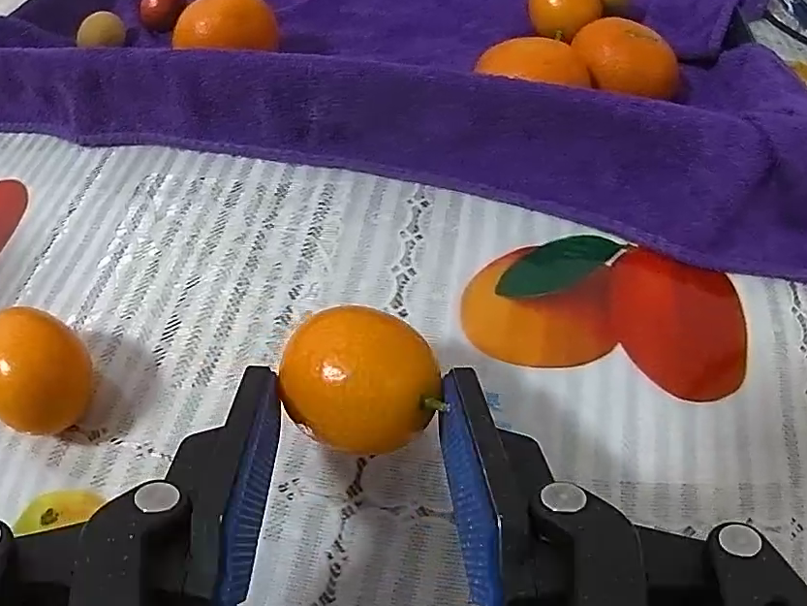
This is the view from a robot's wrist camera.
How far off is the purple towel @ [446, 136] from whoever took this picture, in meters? 0.179 m
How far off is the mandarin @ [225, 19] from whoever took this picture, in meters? 0.210 m
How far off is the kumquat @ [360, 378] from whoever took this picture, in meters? 0.110 m
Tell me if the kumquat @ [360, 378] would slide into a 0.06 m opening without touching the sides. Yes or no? yes
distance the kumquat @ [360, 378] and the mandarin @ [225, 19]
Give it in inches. 6.1 in
